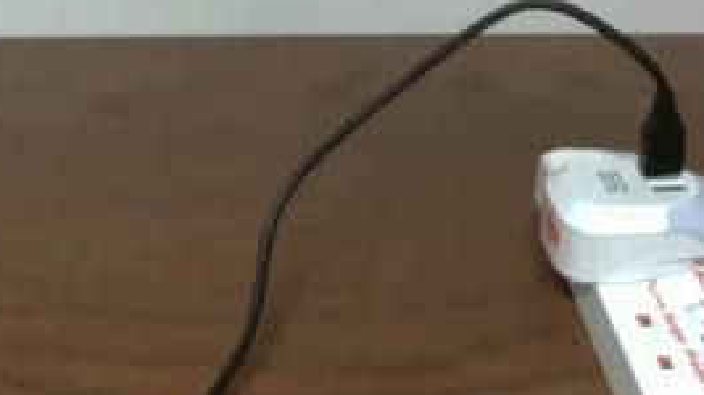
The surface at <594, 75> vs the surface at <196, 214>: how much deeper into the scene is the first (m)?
Roughly 0.138 meters farther from the camera.

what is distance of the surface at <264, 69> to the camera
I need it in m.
The camera is 0.579 meters from the surface at <264, 69>.

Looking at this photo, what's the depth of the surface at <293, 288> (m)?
About 0.388 meters from the camera.

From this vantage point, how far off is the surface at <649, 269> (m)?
The surface at <649, 269> sits about 0.347 meters away.

